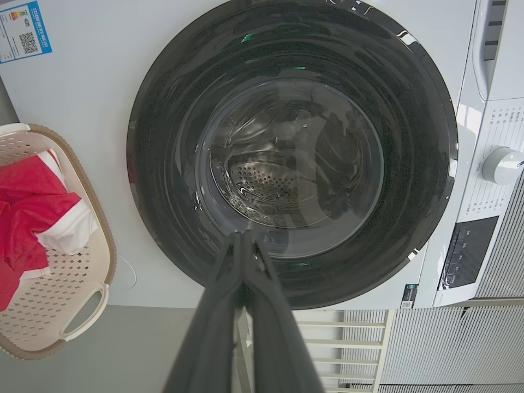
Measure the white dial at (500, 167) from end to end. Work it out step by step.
Actual size ~ 4.9 cm
Endpoints: (493, 182), (510, 148)
Size in pixels = sqrt((510 - 493)**2 + (182 - 148)**2) = 38 px
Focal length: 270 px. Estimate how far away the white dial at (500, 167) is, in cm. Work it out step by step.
Depth = focal length * actual size / size in pixels = 270 * 4.9 / 38 = 34.8 cm
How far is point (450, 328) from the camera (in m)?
1.395
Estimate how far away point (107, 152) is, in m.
0.403
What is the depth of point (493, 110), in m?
0.327
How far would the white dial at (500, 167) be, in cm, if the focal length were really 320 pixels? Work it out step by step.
Depth = focal length * actual size / size in pixels = 320 * 4.9 / 38 = 41.3 cm
